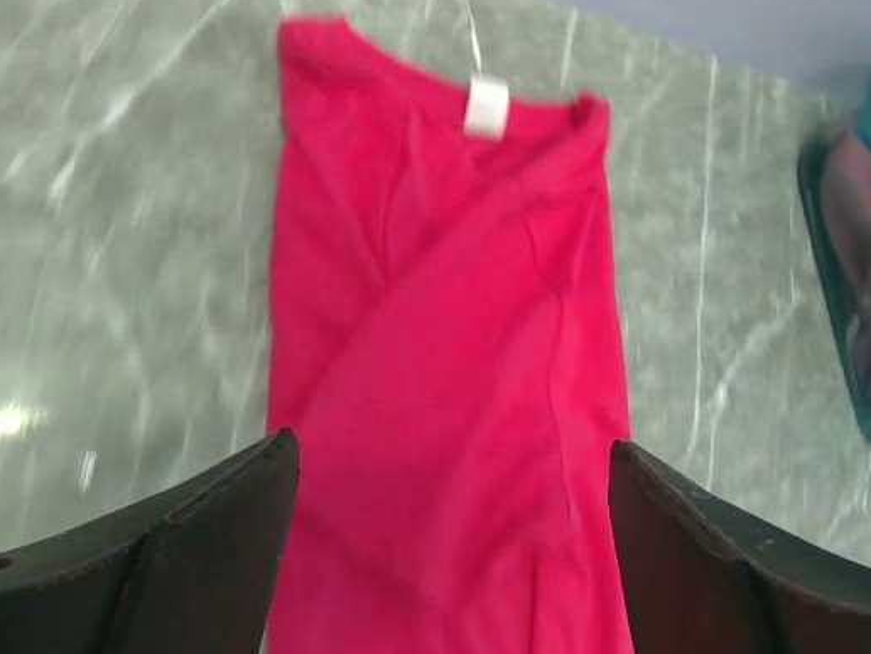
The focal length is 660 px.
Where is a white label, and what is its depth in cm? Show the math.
Position in the image: (488, 92)
Edge pixels: (483, 135), (493, 78)
Size in the image = sqrt((493 - 483)^2 + (135 - 78)^2) = 58 px
True size ≈ 3.2 cm
Depth = focal length * true size / size in the image = 660 * 3.2 / 58 = 36.4 cm
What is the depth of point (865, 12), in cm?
49.7
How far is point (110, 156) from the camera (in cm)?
28.2
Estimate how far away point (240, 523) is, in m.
0.12
